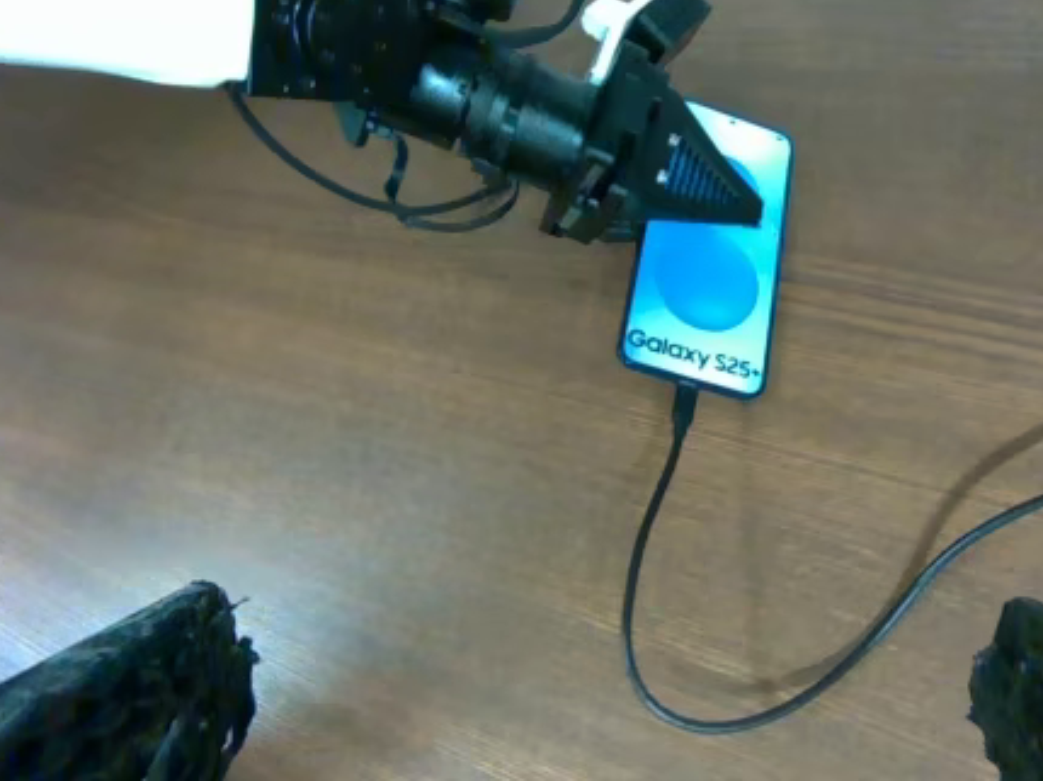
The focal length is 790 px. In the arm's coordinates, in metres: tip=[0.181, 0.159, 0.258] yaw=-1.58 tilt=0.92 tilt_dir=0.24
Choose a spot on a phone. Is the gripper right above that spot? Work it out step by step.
Phone: at (709, 263)
Where the gripper would land: (823, 701)
Error right in the image ≈ -0.035 m
Error up in the image ≈ 0.210 m
Image right, in the arm's axes = (cos(yaw), sin(yaw)) = (cos(-1.58), sin(-1.58)) = (-0.009, -1.000)
Image up, in the arm's axes = (-sin(yaw), cos(yaw)) = (1.000, -0.009)
Move = error right · image right + error up · image up = -0.035 · (-0.009, -1.000) + 0.210 · (1.000, -0.009) = (0.210, 0.033) m
Target = tip + move = (0.181, 0.159) + (0.210, 0.033) = (0.391, 0.192) m
Length of the move = √(0.210² + 0.033²) = 0.213 m
Lined up (within 0.02 m)? 0.213 ≥ 0.02, so no
